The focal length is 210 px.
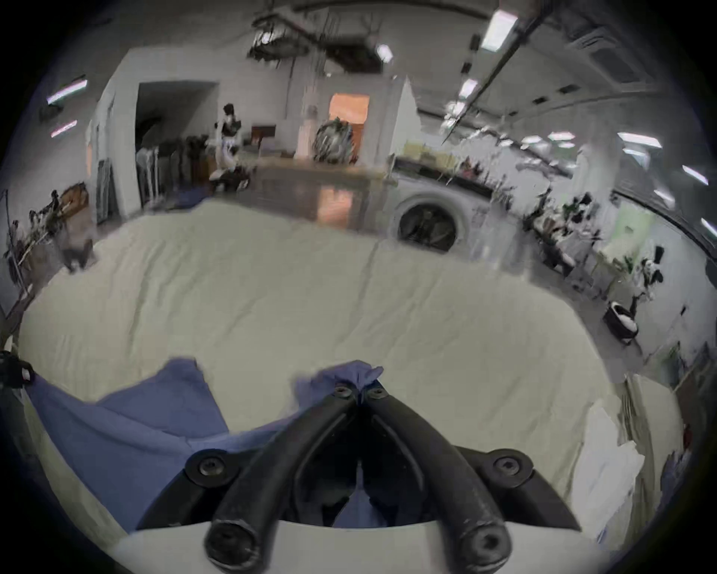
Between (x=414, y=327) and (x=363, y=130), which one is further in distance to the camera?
(x=363, y=130)

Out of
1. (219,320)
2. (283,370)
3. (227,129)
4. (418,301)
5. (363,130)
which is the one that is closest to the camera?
(283,370)

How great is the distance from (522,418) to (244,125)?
20.042ft

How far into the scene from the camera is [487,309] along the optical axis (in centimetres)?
47.2

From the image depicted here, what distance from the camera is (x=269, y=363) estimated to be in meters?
0.29

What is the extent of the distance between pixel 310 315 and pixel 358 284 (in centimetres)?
14.2

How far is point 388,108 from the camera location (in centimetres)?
433.4

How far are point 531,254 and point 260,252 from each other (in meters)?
4.42

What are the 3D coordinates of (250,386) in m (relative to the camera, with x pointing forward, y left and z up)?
(0.255, 0.153, -0.141)

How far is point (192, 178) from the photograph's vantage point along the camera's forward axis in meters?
3.19

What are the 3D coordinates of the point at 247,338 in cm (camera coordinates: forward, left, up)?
(31.6, 18.5, -8.6)

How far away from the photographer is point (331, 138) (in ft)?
3.25

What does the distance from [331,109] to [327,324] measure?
7070 millimetres

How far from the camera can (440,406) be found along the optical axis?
271mm

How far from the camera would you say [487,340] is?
387 mm

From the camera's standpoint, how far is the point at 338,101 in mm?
4668

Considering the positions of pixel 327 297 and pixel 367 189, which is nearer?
pixel 327 297
